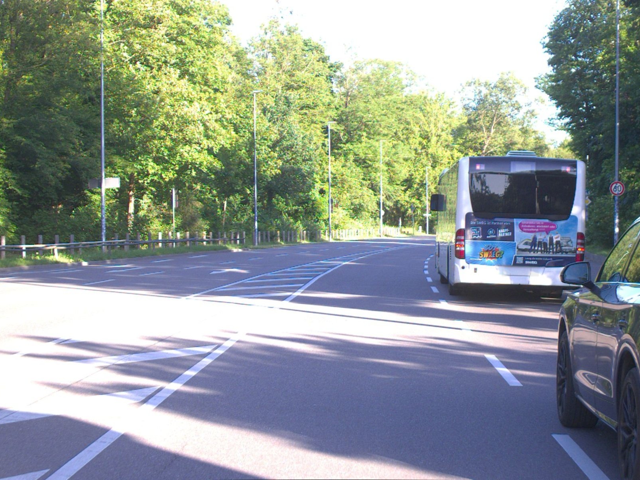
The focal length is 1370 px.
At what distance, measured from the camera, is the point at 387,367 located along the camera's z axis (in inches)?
596

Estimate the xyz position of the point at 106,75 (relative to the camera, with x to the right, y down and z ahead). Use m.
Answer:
(-10.45, -8.01, 67.07)

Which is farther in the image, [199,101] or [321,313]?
[199,101]

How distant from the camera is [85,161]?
193ft

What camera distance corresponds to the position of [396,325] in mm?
21041

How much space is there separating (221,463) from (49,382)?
14.6 feet

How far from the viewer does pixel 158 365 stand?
14.6 m

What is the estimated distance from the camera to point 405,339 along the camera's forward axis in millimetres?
18868

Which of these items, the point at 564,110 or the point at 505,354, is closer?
the point at 505,354

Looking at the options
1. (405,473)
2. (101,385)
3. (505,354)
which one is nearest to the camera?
(405,473)

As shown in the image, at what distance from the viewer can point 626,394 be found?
8.16 m

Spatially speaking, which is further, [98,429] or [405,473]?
[98,429]

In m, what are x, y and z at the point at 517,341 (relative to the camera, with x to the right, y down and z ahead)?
(2.75, 1.39, 19.03)

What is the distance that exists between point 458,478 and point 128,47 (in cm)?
5934

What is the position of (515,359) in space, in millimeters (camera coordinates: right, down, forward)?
(2315, 1410, 16265)

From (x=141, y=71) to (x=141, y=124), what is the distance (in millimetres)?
2585

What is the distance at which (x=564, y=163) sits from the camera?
2600 cm

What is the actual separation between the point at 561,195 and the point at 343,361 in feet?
37.4

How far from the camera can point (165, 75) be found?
6723 centimetres

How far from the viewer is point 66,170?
5767 centimetres

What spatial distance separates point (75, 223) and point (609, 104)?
30.4 metres

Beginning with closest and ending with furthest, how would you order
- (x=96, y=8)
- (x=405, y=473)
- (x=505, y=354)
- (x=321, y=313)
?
(x=405, y=473)
(x=505, y=354)
(x=321, y=313)
(x=96, y=8)

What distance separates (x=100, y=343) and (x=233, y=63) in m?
56.0
